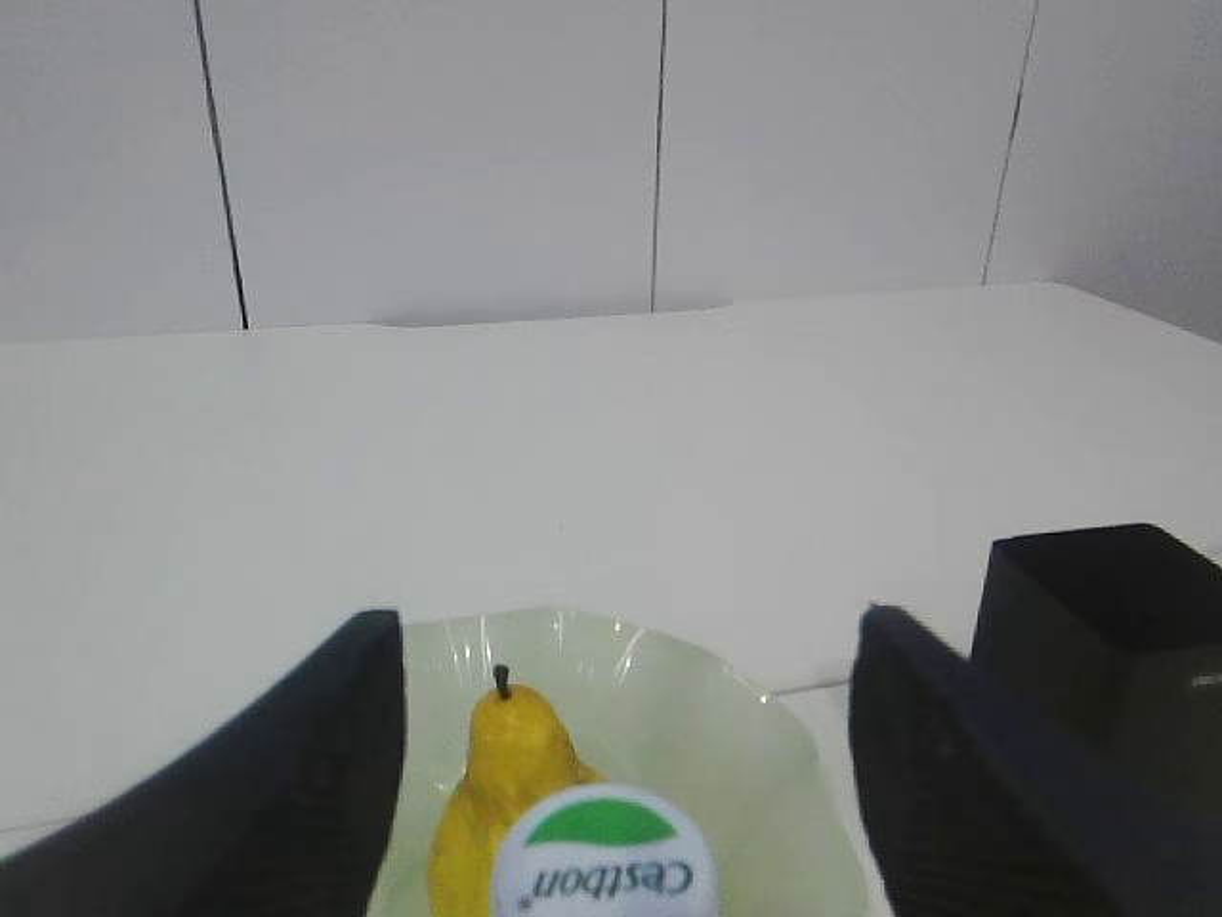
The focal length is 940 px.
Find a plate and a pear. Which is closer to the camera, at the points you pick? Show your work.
Plate: pixel (728, 717), depth ≈ 35.5 cm
Pear: pixel (501, 765), depth ≈ 28.3 cm
Depths: 28.3 < 35.5
Answer: pear
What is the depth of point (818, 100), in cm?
92.2
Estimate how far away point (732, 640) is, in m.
0.467
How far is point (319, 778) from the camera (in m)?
0.089
